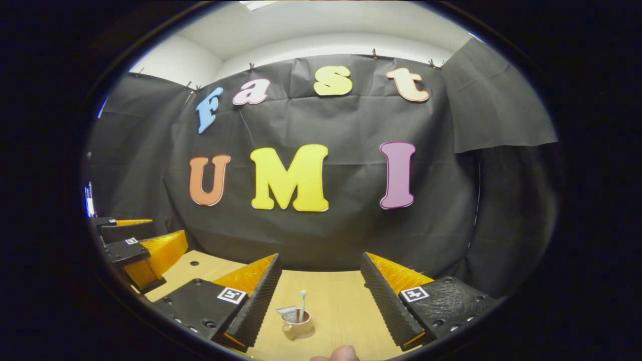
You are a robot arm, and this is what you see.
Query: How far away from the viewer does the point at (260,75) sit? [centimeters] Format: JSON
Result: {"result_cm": 73.0}
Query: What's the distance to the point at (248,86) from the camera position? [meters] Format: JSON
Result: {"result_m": 0.720}
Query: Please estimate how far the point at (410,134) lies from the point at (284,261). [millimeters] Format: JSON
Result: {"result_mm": 876}
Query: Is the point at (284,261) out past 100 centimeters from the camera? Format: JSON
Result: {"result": false}
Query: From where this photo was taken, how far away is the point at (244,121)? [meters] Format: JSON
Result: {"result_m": 0.688}
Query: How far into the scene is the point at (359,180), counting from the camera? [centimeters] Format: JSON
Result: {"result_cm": 61.6}
